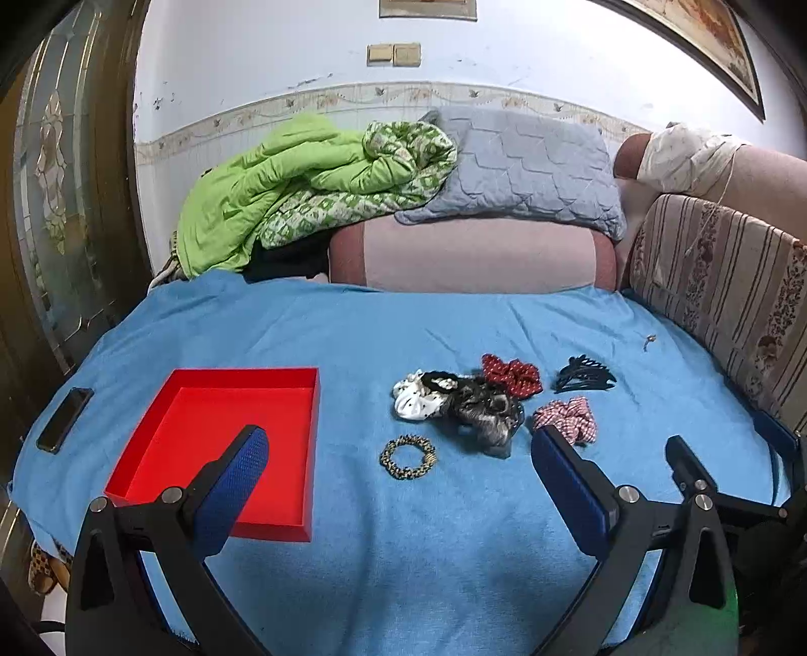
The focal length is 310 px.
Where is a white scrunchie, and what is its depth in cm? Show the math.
Position in the image: (416, 404)
Edges: (398, 415), (426, 388)
Size in the image = √((426 − 398)² + (415 − 388)²) = 39 px
Actual size ≈ 4.9 cm
Depth = focal length × actual size ÷ size in the image = 310 × 4.9 ÷ 39 = 38.9 cm
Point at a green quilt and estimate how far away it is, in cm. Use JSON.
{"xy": [315, 176], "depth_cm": 70.5}
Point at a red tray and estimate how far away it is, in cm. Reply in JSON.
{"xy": [200, 408], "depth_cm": 35.4}
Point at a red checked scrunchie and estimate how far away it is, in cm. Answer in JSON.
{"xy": [519, 377], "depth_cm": 41.0}
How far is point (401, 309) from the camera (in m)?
0.634
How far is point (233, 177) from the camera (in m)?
0.697
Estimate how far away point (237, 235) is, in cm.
70.6
